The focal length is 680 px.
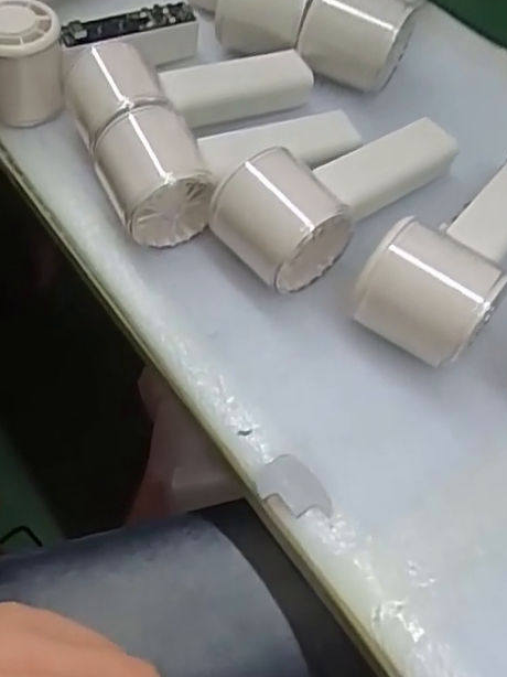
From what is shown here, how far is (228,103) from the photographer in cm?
42.3

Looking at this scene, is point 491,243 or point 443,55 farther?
point 443,55

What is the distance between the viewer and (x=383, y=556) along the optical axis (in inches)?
12.00

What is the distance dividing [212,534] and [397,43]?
1.076ft

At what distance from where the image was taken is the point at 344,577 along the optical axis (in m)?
0.303

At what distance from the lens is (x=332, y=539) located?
1.013 feet

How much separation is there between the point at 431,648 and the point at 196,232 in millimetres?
238

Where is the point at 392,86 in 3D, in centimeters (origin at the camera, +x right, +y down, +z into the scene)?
(9.3, -17.1, 47.8)

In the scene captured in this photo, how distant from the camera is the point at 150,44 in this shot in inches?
17.67

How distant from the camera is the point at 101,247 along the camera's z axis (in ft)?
1.264

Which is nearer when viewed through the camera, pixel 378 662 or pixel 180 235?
pixel 378 662

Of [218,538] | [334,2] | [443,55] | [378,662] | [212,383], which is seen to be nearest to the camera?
[378,662]

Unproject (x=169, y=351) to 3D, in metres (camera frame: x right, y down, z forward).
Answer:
(-0.045, 0.007, 0.356)

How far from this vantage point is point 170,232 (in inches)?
15.20

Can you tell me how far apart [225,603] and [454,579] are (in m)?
0.120

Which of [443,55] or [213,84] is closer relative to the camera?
[213,84]

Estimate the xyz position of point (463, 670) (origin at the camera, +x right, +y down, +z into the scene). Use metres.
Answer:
(0.083, 0.134, 0.284)

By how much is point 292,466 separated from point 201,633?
106 mm

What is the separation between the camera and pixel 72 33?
16.77 inches

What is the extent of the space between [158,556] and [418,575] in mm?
143

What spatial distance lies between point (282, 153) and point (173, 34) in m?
0.164

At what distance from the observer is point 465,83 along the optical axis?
487mm

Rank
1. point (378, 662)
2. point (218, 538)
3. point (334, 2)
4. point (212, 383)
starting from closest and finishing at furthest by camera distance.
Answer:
point (378, 662) < point (212, 383) < point (218, 538) < point (334, 2)
